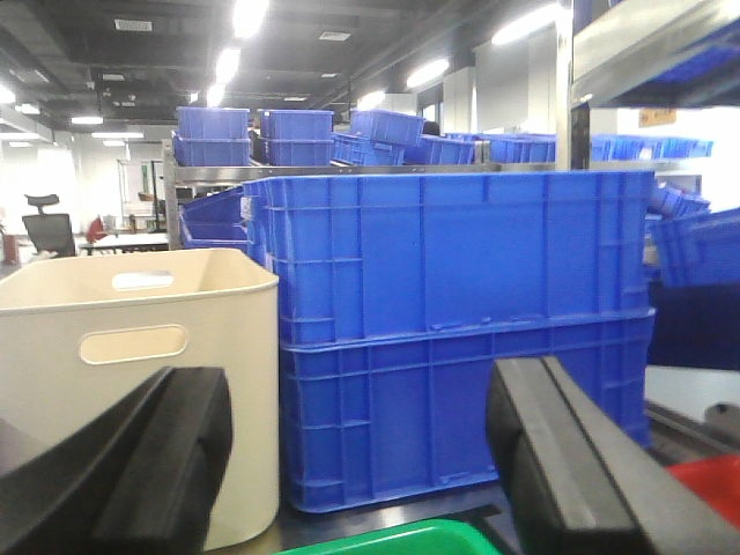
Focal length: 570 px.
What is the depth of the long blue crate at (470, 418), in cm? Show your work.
True size ≈ 16.0 cm
Opposite edges: (461, 331), (478, 481)
Size in the image = sqrt((478 - 461)^2 + (481 - 331)^2) = 151 px
Depth = focal length * true size / size in the image = 570 * 16.0 / 151 = 60.4 cm
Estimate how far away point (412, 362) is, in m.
0.558
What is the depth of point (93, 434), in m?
0.089
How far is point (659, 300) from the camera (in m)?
0.753
